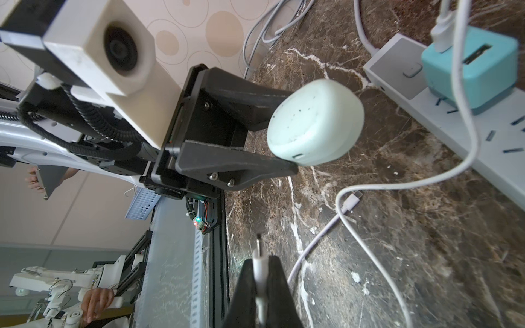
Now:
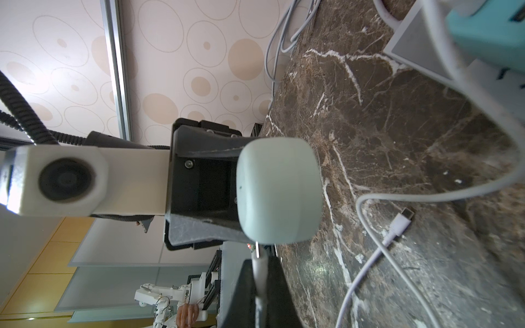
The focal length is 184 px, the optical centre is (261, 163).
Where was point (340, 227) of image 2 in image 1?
[299, 205]
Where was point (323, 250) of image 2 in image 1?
[280, 225]
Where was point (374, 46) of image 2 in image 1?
[351, 63]
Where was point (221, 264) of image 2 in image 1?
[150, 246]
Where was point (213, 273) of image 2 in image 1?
[137, 255]
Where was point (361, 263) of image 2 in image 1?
[314, 234]
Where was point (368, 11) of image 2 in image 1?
[350, 33]
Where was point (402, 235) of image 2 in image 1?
[351, 211]
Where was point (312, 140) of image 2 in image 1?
hidden
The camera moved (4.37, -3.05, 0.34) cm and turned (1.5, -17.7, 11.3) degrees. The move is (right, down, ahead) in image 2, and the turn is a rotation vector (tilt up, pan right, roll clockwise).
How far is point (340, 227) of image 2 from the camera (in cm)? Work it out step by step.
In image 1: (299, 205)
Lens distortion: small
With the camera's turn undone = (299, 205) rotated by (-1.5, 17.7, -11.3) degrees = (374, 200)
Disparity in x = 374 - 340 = 34 px
Pixels from centre = 374 - 261 = 113 px
Depth = (focal length × move right - pixels from centre × move ahead) / disparity = (184 × 4.37 - 113 × 0.34) / 34 = (804.08 - 38.42) / 34 = 765.66 / 34 = 22.5 cm
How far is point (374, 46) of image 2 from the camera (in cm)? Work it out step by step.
In image 1: (351, 63)
Lens distortion: small, but non-square pixels can throw off triangulation
Estimated depth ≈ 22.4 cm
